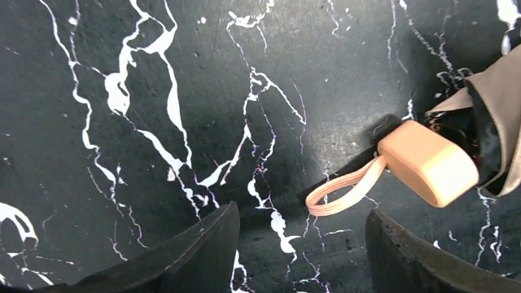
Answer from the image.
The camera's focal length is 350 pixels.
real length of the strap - 0.045 metres
